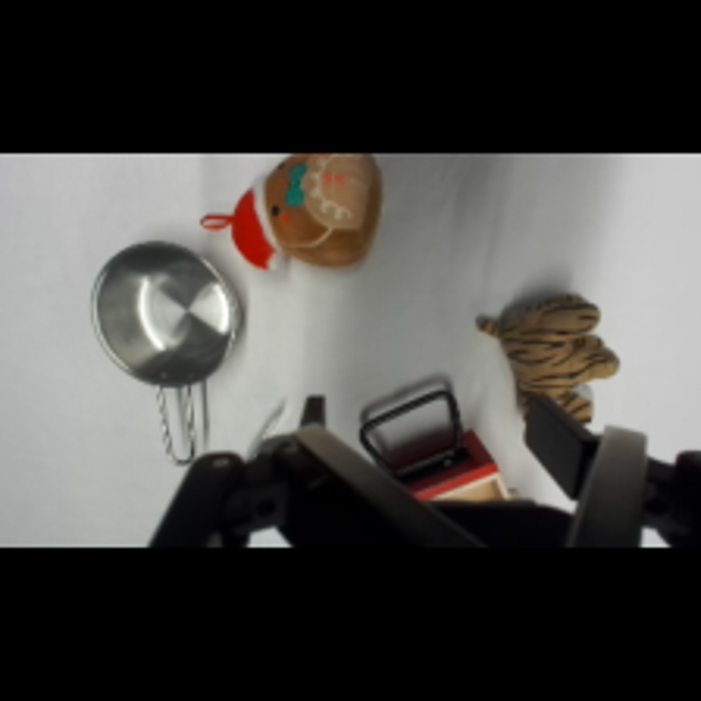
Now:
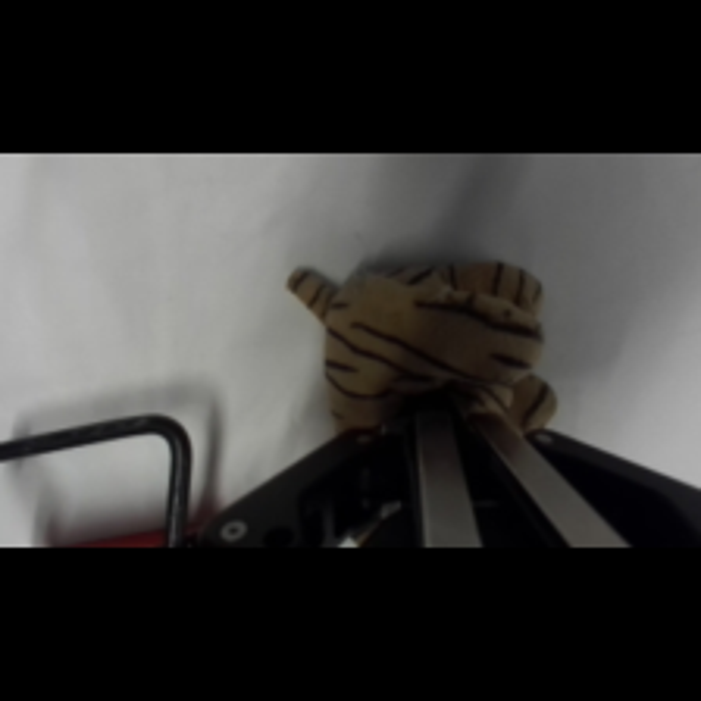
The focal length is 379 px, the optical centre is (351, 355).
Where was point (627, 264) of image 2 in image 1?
[609, 277]
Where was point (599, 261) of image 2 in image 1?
[596, 279]
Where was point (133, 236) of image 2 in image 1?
[397, 320]
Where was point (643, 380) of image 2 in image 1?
[629, 324]
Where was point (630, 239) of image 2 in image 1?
[607, 267]
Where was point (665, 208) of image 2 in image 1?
[619, 250]
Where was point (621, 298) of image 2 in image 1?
[610, 292]
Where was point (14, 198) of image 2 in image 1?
[349, 318]
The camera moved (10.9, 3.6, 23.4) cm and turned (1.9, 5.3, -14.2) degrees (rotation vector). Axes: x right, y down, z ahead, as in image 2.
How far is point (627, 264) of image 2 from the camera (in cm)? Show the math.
In image 1: (609, 277)
Lens distortion: small
Corrected for the turn = (609, 277) rotated by (-1.9, -5.3, 14.2) degrees = (569, 351)
Parallax in y = 351 - 264 = 87 px
Pixels from centre = 351 - 355 = -4 px
Depth = (focal length · move down - pixels from centre · move ahead) / parallax = (379 · 3.6 - (-4) · 23.4) / 87 = (1364.4 - (-93.6)) / 87 = 1458 / 87 = 16.8 cm
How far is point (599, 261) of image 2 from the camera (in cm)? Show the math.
In image 1: (596, 279)
Lens distortion: small
Corrected for the turn = (596, 279) rotated by (-1.9, -5.3, 14.2) degrees = (557, 350)
Parallax in y = 350 - 261 = 89 px
Pixels from centre = 350 - 355 = -5 px
Depth = (focal length · move down - pixels from centre · move ahead) / parallax = (379 · 3.6 - (-5) · 23.4) / 89 = (1364.4 - (-117)) / 89 = 1481.4 / 89 = 16.6 cm
